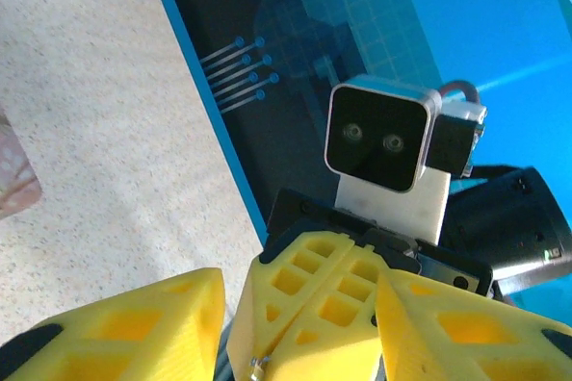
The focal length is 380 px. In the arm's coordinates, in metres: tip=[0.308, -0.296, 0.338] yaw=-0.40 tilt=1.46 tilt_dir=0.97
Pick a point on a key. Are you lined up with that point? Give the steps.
Key: pixel (259, 364)
Going straight down, the gripper lands: left of the picture
Offset right in the picture ~ 0.012 m
Offset up in the picture ~ -0.011 m
Picture right, in the arm's axes = (cos(yaw), sin(yaw)) = (cos(-0.40), sin(-0.40)) = (0.921, -0.389)
Picture up, in the arm's axes = (-sin(yaw), cos(yaw)) = (0.389, 0.921)
Move = offset right * picture right + offset up * picture up = 0.012 * (0.921, -0.389) + (-0.011) * (0.389, 0.921) = (0.007, -0.015) m
Goal = tip + move = (0.308, -0.296) + (0.007, -0.015) = (0.315, -0.311) m
Length of the move = sqrt(0.007**2 + (-0.015)**2) = 0.017 m
Lined up (within 0.02 m)? 0.017 < 0.02, so yes
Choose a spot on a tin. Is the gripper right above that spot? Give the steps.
Tin: pixel (7, 174)
Going straight down, the gripper lands: left of the picture
Offset right in the picture ~ -0.013 m (measured parallel to the ground, though from here the point appears right of the landing spot)
Offset up in the picture ~ 0.142 m
Picture right, in the arm's axes = (cos(yaw), sin(yaw)) = (cos(-0.40), sin(-0.40)) = (0.921, -0.389)
Picture up, in the arm's axes = (-sin(yaw), cos(yaw)) = (0.389, 0.921)
Move = offset right * picture right + offset up * picture up = -0.013 * (0.921, -0.389) + 0.142 * (0.389, 0.921) = (0.043, 0.136) m
Goal = tip + move = (0.308, -0.296) + (0.043, 0.136) = (0.351, -0.160) m
Length of the move = sqrt(0.043**2 + 0.136**2) = 0.143 m
Lined up (within 0.02 m)? 0.143 >= 0.02, so no
